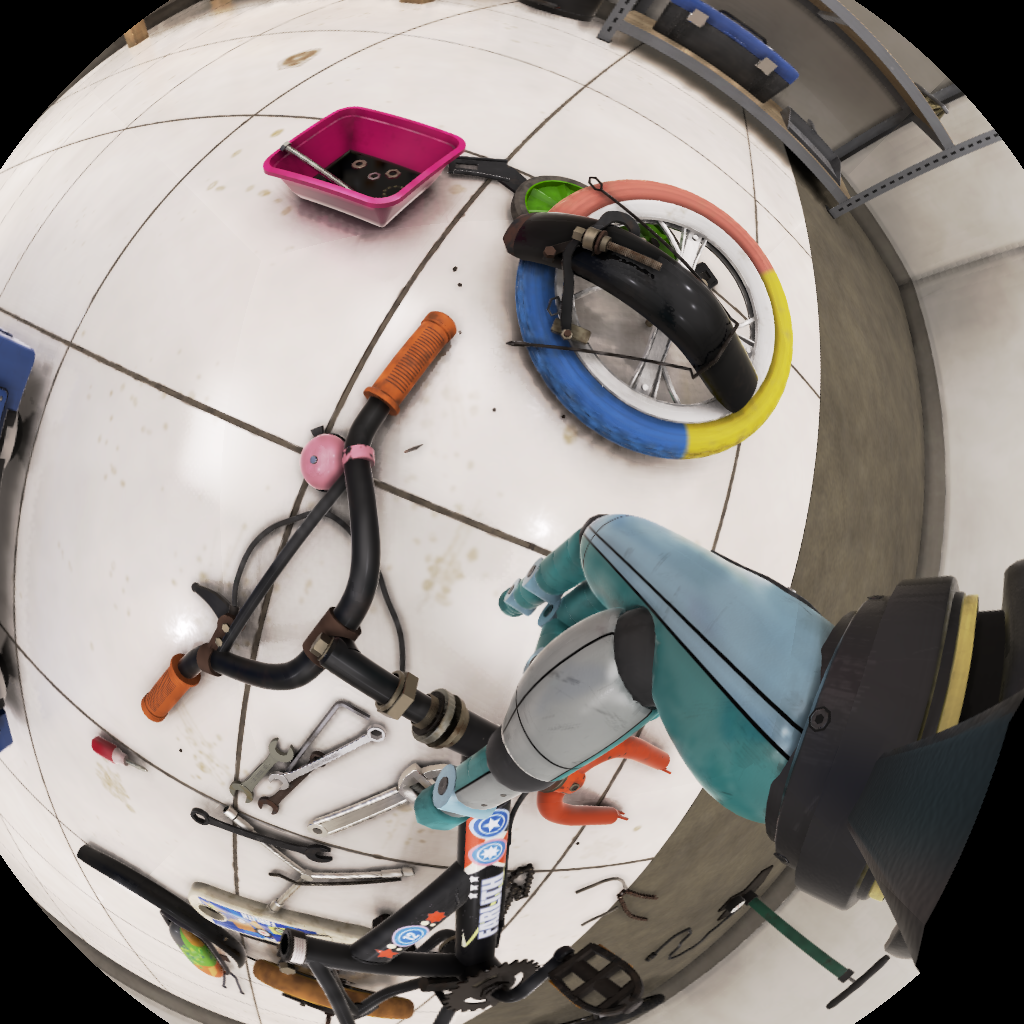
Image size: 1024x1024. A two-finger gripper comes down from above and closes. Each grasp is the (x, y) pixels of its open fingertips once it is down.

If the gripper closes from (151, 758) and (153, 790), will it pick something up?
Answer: No

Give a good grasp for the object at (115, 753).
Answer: [[107, 730], [118, 765]]

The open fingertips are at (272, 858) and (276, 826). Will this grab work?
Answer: Yes

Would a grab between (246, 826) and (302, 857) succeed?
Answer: No

